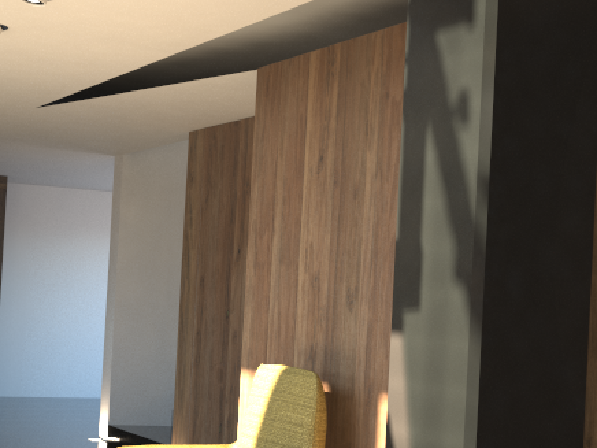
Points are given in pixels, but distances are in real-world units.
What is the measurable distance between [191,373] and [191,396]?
7.0 inches

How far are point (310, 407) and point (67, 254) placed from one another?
1041 centimetres

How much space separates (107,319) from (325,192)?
581 cm

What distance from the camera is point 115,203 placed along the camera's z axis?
37.6 ft

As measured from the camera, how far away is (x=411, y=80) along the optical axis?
156 cm

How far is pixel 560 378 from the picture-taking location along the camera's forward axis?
147cm

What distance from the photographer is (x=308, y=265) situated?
241 inches

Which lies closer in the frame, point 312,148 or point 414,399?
point 414,399

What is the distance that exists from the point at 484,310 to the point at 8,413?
12343 mm

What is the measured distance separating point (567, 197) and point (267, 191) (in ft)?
16.8

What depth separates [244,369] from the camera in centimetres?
666

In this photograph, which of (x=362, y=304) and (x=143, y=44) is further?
(x=143, y=44)

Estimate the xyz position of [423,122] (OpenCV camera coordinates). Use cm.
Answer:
(15, -13, 153)

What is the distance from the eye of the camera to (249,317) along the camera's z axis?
665cm

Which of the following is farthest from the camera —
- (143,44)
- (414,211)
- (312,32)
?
(312,32)

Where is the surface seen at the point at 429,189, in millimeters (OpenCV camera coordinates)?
(159, -42, 1508)

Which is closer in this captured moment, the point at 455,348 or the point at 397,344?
the point at 455,348

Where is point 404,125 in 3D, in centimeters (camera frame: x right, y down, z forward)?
(13, -13, 157)

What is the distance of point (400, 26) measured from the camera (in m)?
5.58

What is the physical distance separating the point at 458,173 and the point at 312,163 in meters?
4.72

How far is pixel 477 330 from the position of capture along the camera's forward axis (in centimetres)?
141

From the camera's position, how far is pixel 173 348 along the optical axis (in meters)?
11.5

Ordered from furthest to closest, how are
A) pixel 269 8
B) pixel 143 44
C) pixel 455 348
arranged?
pixel 143 44 > pixel 269 8 > pixel 455 348
